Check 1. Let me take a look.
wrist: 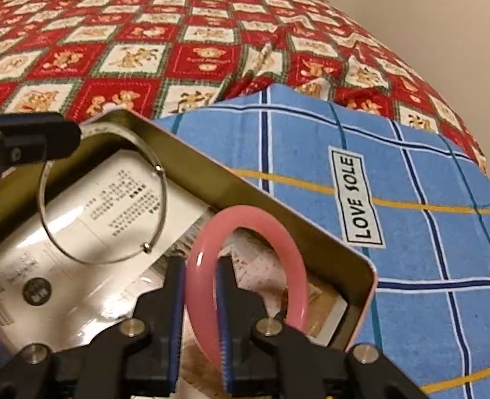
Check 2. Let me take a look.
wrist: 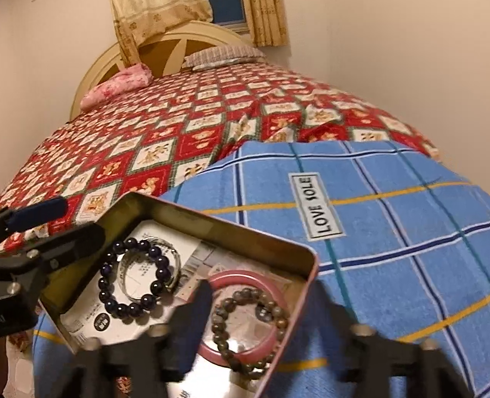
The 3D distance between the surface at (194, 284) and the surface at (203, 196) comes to 11.4 cm.
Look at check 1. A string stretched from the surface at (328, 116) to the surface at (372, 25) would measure 204.3 cm.
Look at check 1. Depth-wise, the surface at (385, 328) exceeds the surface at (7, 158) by 9.8 cm.
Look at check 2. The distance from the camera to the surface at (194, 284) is 18.5 cm.
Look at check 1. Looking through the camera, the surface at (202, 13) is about 56.6 cm away.
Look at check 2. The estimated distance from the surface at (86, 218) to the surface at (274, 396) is 36.9 cm.
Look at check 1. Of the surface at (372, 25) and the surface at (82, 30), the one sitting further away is the surface at (372, 25).
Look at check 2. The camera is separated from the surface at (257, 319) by 15.6 cm.
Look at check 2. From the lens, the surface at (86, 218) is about 32.6 cm away.
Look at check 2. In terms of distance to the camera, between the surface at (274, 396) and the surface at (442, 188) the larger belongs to the surface at (442, 188).
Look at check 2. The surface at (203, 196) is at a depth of 27.2 cm.
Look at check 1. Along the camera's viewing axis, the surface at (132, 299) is 16.4 cm out.
